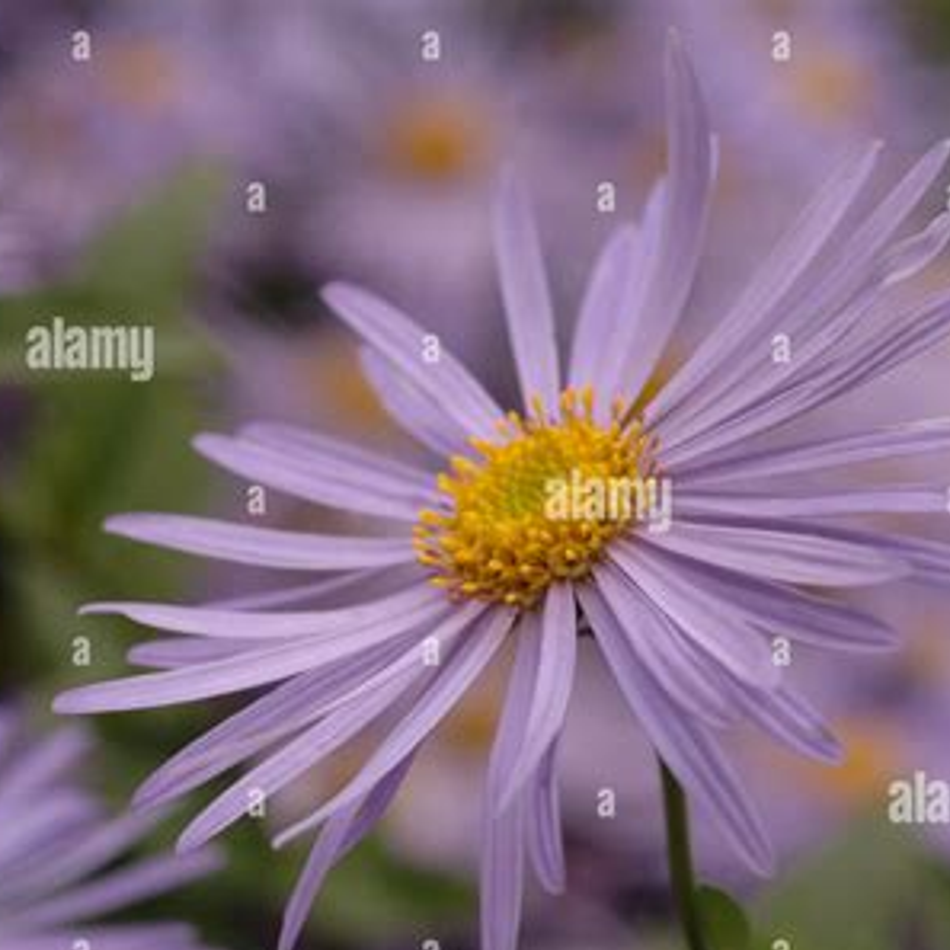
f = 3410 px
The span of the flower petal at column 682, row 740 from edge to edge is 2 mm.
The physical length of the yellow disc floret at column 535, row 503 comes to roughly 12 mm.
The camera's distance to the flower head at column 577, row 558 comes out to 161 mm.
